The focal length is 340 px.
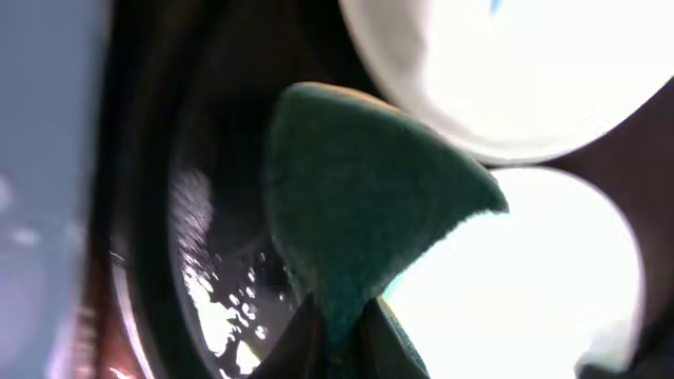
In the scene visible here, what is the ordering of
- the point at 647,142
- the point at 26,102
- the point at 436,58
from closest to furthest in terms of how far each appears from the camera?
the point at 26,102
the point at 436,58
the point at 647,142

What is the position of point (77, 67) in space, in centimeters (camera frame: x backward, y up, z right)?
(-11.9, 4.3, -9.2)

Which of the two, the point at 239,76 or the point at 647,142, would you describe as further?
the point at 647,142

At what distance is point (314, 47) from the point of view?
0.14m

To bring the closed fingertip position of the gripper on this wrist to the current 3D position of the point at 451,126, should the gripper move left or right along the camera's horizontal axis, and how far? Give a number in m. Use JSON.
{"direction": "right", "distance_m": 0.052}

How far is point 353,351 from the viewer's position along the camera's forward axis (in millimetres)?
78

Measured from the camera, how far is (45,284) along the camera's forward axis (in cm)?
12.8

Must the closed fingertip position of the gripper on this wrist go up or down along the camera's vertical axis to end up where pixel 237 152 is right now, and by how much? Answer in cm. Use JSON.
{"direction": "up", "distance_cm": 4.9}

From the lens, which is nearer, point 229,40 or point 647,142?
point 229,40

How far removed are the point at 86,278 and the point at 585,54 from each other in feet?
0.81

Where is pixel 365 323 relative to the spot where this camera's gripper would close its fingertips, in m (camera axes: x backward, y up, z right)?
(0.021, 0.005, 0.006)

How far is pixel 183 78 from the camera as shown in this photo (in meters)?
0.13

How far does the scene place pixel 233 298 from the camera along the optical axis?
15.1 centimetres

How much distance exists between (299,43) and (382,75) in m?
0.04

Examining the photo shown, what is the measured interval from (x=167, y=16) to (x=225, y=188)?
67 mm

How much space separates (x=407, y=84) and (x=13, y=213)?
15.8 centimetres

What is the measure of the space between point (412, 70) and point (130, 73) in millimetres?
111

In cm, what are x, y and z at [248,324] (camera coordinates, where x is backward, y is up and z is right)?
(-15.6, -6.1, -4.2)

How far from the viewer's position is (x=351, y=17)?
5.46 inches

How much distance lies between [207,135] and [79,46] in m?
0.05

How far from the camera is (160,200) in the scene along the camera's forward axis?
0.14 meters

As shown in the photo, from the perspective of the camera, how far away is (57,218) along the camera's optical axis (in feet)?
0.41

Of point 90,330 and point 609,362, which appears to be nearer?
point 90,330

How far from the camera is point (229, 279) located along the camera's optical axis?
0.489ft

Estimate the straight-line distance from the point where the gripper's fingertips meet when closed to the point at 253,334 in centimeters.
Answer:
8.0

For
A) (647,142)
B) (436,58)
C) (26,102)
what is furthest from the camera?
(647,142)

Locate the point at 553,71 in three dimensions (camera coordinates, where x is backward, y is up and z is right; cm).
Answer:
(-16.6, 5.8, 10.4)
